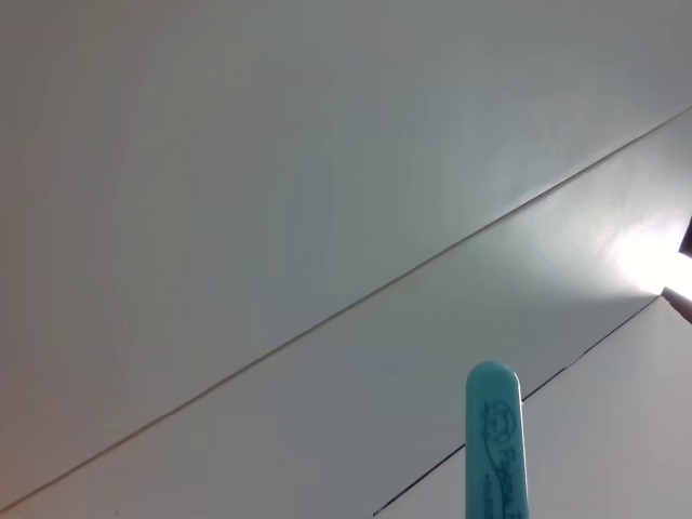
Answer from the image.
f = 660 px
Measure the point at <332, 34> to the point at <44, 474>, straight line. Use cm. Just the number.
36
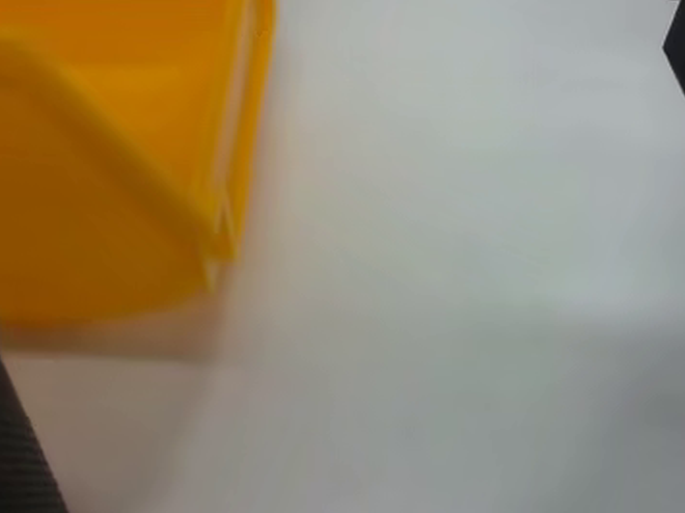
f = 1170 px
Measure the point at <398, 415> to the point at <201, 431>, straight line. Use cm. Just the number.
5
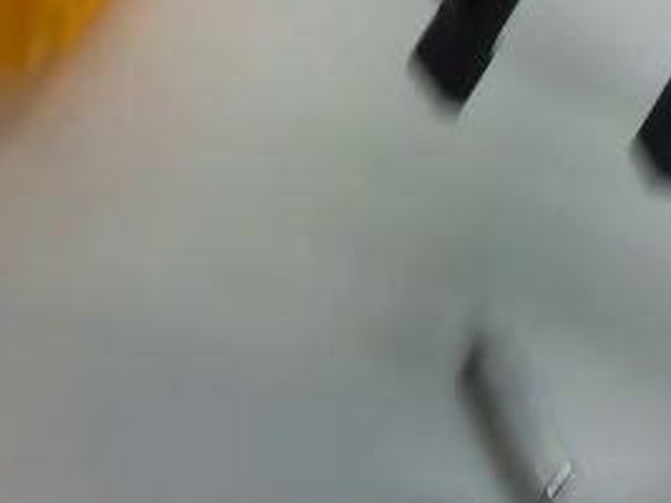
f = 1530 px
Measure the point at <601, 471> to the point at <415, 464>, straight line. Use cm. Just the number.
5
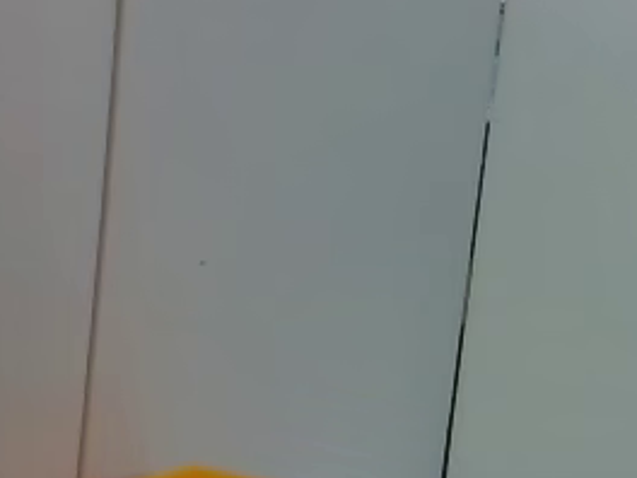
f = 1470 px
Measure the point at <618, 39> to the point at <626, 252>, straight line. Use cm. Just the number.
13
